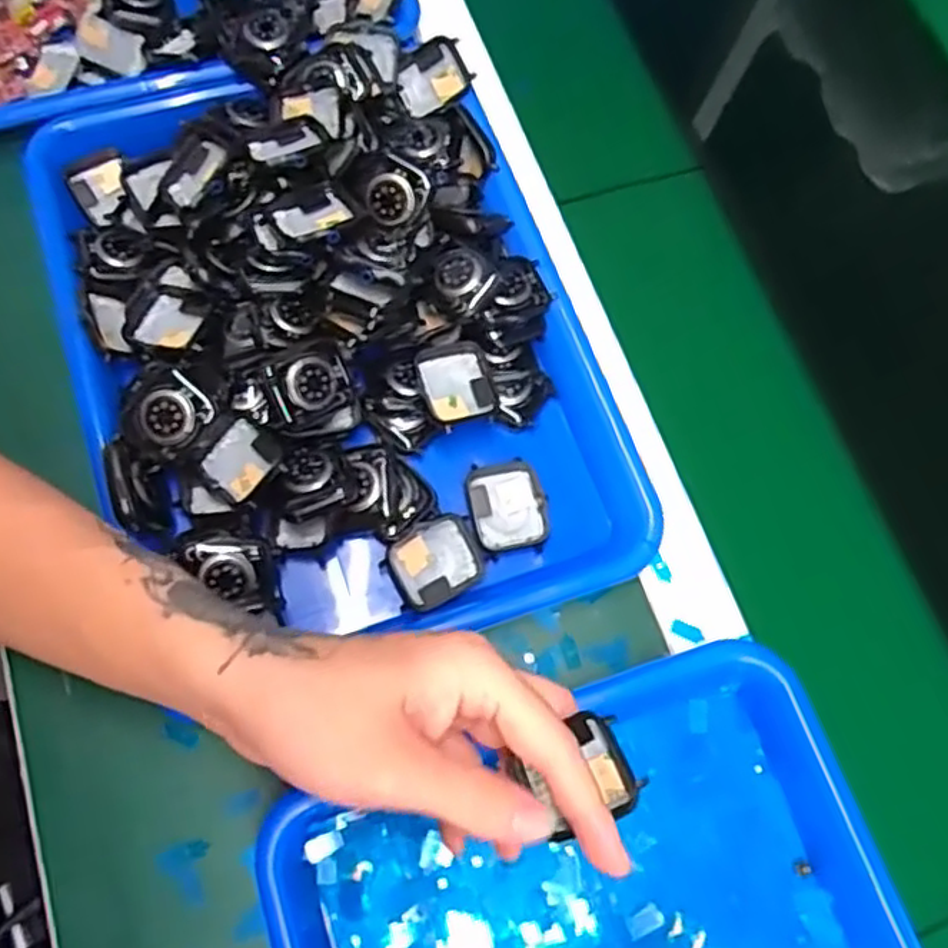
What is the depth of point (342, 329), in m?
0.388
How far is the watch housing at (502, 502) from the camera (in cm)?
40.9
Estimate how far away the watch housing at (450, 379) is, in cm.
41.3
